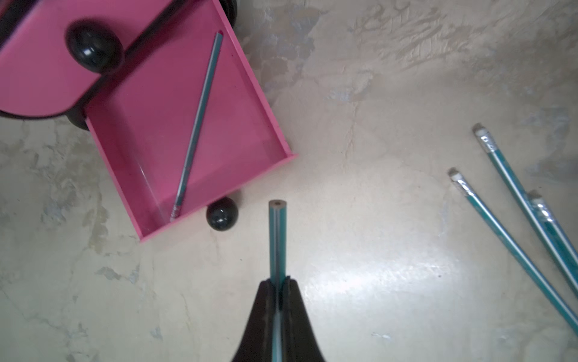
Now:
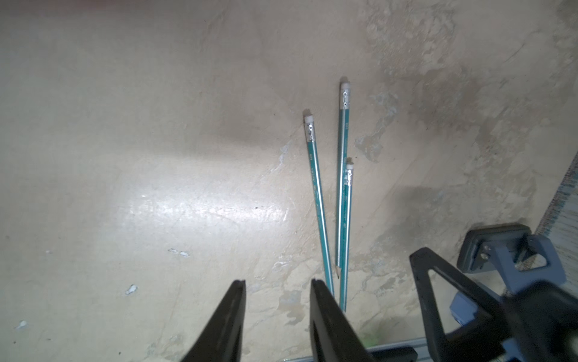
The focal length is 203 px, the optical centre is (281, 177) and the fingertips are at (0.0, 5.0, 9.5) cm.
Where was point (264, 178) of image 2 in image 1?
[435, 245]
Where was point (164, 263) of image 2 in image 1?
[372, 349]
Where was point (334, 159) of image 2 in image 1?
[510, 200]
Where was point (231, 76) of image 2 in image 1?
[371, 176]
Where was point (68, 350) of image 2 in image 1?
out of view
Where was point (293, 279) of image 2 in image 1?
[534, 358]
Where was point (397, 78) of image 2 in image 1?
[543, 90]
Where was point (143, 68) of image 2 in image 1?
[315, 199]
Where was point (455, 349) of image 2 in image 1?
out of view
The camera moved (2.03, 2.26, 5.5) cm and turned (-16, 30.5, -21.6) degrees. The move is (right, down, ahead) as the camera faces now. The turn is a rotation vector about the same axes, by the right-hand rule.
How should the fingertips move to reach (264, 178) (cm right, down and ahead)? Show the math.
In image 1: (435, 245)
Lens distortion: small, but non-square pixels can throw off triangulation
Depth by eye ≈ 16.6 cm
Right of the camera = (x − centre x) × depth / focal length = (264 − 281) × 16.6 / 203 = -1.4 cm
Down from the camera = (y − centre y) × depth / focal length = (178 − 177) × 16.6 / 203 = 0.1 cm
From the fingertips = (right, down, depth) − fingertips = (-1.4, 0.1, 16.6) − (0.0, 5.0, 9.5) = (-1.4, -4.9, 7.1) cm
Between the fingers? no
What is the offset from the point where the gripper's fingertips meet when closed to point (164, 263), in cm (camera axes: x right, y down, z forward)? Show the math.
In image 1: (372, 349)
Lens distortion: small, but non-square pixels can throw off triangulation
Depth by eye ≈ 16.8 cm
Right of the camera ≈ -9.7 cm
Down from the camera ≈ 6.7 cm
From the fingertips = (right, down, depth) − fingertips = (-9.7, 6.7, 16.8) − (0.0, 5.0, 9.5) = (-9.7, 1.7, 7.3) cm
Between the fingers? no
